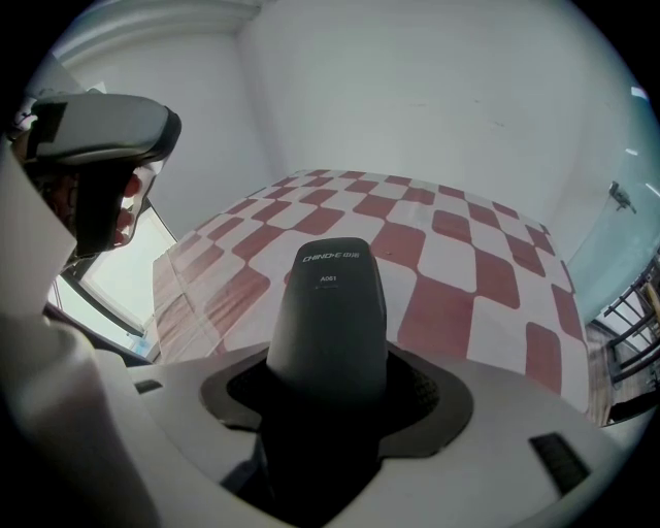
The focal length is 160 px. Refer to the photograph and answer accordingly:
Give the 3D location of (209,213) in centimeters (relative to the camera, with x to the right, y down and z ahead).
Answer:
(-98.9, -41.3, 103.7)

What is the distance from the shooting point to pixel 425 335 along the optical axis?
0.12 meters

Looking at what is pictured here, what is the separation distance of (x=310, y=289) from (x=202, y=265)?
254 mm

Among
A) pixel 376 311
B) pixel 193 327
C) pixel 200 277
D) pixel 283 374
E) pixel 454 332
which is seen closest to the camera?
pixel 283 374

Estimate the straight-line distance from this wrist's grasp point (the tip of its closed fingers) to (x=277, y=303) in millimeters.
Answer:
75

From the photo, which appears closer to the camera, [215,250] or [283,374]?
[283,374]

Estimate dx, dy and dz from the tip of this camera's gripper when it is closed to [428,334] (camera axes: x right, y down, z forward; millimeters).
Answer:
(91, 8, 11)

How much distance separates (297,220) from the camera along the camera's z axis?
0.28 metres

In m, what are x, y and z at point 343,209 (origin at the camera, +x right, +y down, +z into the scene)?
(0.022, -0.103, 0.280)

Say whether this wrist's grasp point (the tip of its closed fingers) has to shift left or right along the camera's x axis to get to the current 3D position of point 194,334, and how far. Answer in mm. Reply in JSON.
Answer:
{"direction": "left", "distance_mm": 157}

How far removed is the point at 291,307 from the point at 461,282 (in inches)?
7.03

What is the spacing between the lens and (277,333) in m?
0.09

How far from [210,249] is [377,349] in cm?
32.9

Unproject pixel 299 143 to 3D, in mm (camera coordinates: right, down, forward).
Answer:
(-246, -915, 989)

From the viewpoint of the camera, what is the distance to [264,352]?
8.2cm

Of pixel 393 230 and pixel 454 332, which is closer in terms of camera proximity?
pixel 454 332

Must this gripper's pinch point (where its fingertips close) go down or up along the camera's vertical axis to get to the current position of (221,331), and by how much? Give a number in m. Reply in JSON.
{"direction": "down", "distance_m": 0.020}

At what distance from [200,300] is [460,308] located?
0.31 metres

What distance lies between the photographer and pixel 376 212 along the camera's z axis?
25.9 cm

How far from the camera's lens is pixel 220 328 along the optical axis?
0.475ft

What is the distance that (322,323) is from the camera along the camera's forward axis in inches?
3.33

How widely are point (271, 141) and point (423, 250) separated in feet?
4.92

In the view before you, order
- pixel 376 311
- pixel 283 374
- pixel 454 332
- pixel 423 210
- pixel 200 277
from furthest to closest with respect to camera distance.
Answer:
1. pixel 423 210
2. pixel 200 277
3. pixel 454 332
4. pixel 376 311
5. pixel 283 374

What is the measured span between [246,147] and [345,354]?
5.178ft

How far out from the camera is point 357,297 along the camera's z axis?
3.68 inches

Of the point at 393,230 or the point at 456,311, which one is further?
the point at 393,230

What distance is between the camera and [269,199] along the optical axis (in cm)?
37.8
